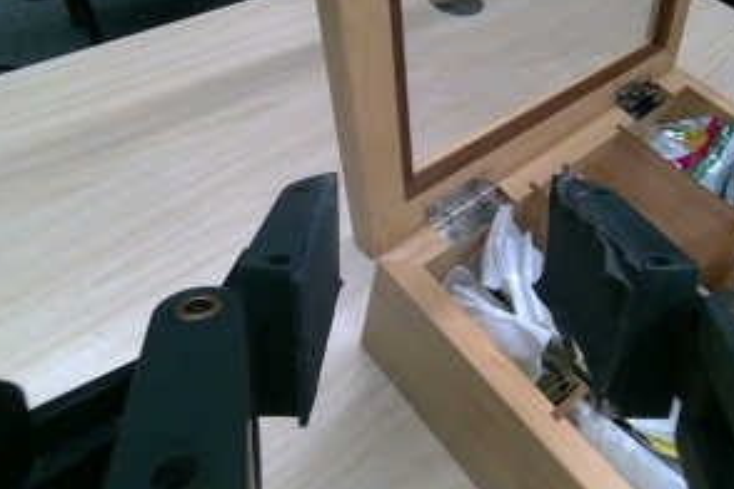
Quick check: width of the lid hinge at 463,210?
18 mm.

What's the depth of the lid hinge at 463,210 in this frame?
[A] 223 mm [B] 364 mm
A

